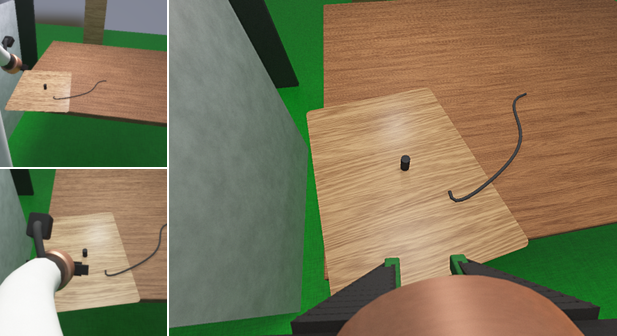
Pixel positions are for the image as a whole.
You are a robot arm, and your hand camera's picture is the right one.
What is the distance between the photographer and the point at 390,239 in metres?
0.344

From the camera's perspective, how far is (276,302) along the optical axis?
81.3 centimetres

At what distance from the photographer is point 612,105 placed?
53.1 centimetres

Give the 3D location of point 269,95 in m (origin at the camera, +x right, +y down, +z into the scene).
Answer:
(-0.610, -0.356, 1.016)

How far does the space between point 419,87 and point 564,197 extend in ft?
1.341

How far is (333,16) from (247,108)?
1.595 feet

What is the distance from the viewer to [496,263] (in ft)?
3.729

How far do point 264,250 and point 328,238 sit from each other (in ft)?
2.007

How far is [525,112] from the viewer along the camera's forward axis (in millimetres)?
512

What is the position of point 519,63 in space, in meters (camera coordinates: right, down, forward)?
(0.383, -0.317, 0.628)

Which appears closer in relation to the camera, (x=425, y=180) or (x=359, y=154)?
(x=425, y=180)

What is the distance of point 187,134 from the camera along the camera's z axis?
52.2 centimetres

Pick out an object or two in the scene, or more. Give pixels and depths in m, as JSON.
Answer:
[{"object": "cap", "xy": [405, 162], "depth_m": 0.391}]

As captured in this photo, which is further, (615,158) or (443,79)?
(443,79)

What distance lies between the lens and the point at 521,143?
459 mm

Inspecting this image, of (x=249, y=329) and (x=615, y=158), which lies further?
(x=249, y=329)

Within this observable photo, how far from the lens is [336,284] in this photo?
309 millimetres

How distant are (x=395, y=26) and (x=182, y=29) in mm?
620
